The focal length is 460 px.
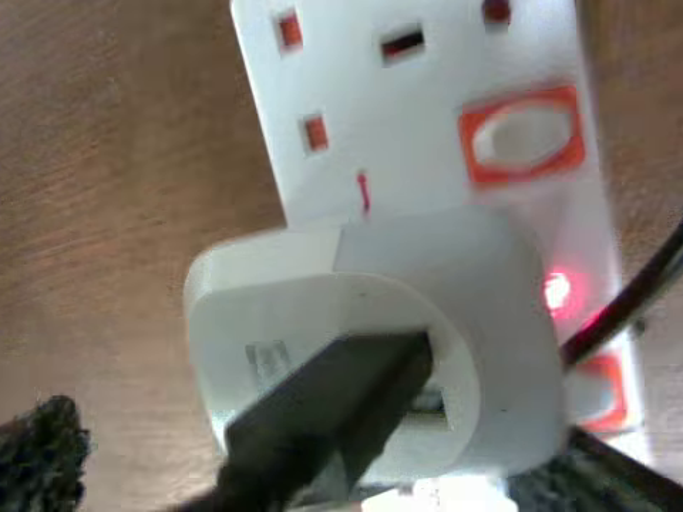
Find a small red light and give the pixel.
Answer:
[555,290]

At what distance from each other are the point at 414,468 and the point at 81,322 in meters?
0.158

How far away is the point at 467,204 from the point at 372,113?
0.089ft

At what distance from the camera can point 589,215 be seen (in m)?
0.093

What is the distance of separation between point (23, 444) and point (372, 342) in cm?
6.0

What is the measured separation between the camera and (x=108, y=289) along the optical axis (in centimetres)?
17.0

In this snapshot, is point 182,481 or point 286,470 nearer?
point 286,470

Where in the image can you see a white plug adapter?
(474, 313)

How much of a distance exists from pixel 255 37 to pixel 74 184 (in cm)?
10.4

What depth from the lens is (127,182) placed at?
155 millimetres

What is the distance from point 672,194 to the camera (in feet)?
0.348

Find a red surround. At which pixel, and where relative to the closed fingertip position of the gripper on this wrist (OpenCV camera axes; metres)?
[572,151], offset (0.053, -0.054, -0.003)

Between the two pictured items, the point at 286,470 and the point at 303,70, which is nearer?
the point at 286,470

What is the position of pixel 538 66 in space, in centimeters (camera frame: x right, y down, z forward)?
(3.6, -3.5, 8.8)

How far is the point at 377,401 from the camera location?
0.051m

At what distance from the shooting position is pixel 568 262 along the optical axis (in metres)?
0.094

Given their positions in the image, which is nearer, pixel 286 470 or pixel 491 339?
pixel 286 470

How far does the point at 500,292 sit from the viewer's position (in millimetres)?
67

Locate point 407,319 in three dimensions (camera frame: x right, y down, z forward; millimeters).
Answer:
(9, 9, 68)

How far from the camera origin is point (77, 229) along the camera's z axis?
169mm
